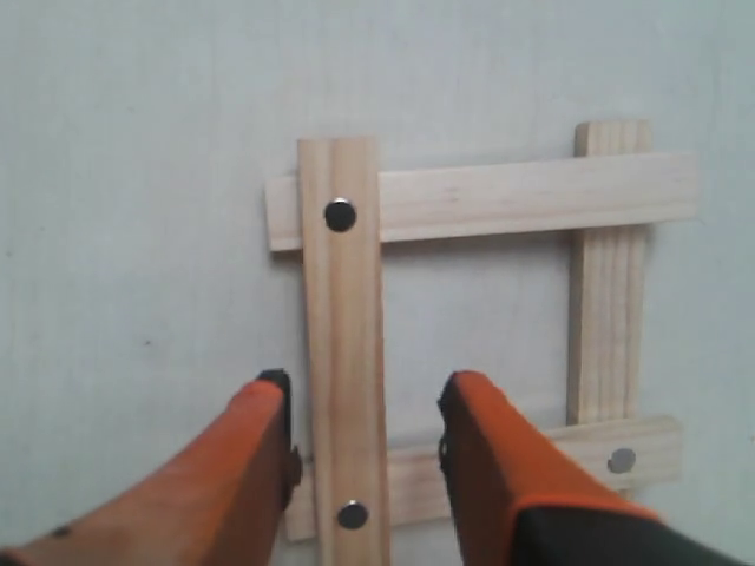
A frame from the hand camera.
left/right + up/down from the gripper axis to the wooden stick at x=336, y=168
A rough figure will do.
Left: 1 centimetre and up: 5 centimetres.
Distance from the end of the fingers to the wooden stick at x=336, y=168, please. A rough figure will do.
5 centimetres.
